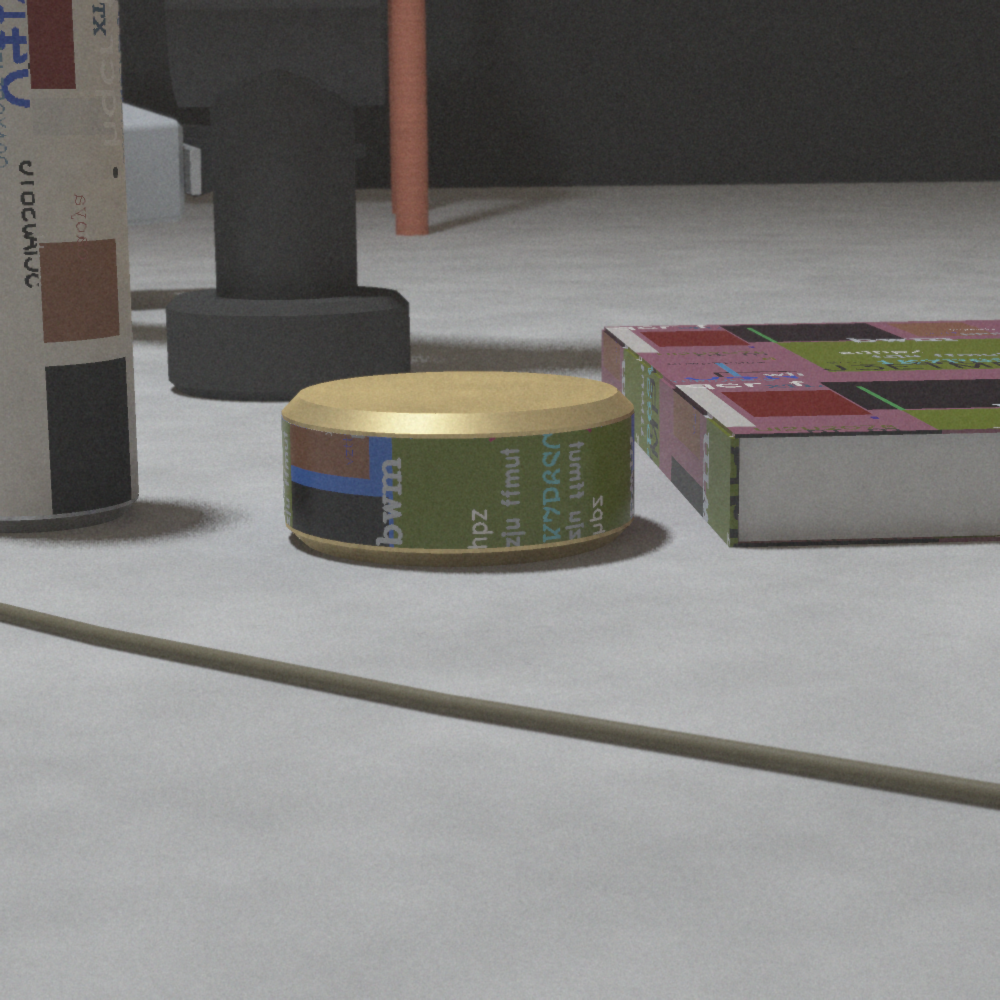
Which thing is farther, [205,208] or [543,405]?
[205,208]

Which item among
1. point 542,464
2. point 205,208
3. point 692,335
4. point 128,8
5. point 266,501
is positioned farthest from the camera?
point 128,8

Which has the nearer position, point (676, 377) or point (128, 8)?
point (676, 377)

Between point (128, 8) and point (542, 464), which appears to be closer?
point (542, 464)

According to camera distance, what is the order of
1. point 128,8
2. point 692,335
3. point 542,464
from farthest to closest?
point 128,8
point 692,335
point 542,464

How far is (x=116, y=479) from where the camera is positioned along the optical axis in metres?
0.52

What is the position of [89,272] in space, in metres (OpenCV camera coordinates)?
(-0.100, -0.055, 0.505)

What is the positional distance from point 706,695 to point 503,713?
0.131 ft

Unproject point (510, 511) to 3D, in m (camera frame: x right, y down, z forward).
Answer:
(0.002, 0.003, 0.464)

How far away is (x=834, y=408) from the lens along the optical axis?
52.1cm

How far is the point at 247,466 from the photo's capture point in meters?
0.60

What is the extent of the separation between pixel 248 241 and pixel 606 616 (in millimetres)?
366

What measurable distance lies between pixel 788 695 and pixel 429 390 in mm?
165

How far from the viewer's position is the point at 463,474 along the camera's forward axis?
1.510 ft

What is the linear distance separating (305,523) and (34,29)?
13.3 cm

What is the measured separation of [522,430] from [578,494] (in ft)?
0.07

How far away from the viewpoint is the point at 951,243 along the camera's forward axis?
1.57 metres

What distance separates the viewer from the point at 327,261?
755mm

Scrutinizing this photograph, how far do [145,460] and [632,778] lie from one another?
32.9 centimetres

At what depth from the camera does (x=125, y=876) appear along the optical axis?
0.28 m

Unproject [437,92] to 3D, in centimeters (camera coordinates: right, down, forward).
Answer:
(-8.5, -55.5, 281.9)

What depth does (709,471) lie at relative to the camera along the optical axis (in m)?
0.51

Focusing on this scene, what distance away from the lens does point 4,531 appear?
511 mm
